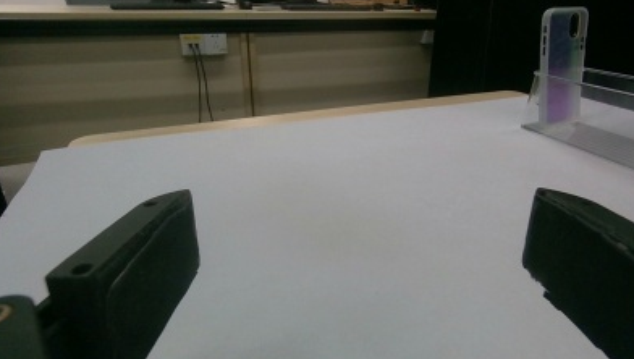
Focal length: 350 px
- Which lies at the greater depth: point (52, 75) or the case at (562, 63)?
(A) the case at (562, 63)
(B) point (52, 75)
- B
- From where this photo was taken, how far away is point (245, 296)?
(A) 45.0 cm
(B) 20.9 cm
(C) 96.9 cm
(D) 9.7 cm
- B
- Tell me the distance from the viewpoint to point (338, 120).
(A) 90.0 cm
(B) 46.2 cm
- B
- How far from the camera would you say point (503, 47) is?
(A) 120.7 cm
(B) 231.7 cm
- A
- For this image, is point (170, 332) less than 40 cm away from the camera?
(A) No
(B) Yes
- B
- Depth reading at point (186, 94)?
(A) 288.5 cm
(B) 589.4 cm
(C) 141.2 cm
(D) 1204.4 cm
- C
